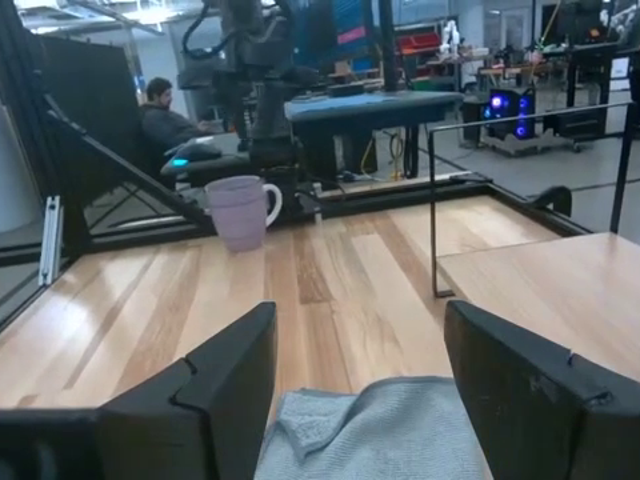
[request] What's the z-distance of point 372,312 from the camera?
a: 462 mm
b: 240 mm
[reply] a: 462 mm
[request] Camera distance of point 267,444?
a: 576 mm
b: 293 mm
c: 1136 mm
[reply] b: 293 mm
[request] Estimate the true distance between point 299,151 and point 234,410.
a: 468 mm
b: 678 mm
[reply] b: 678 mm
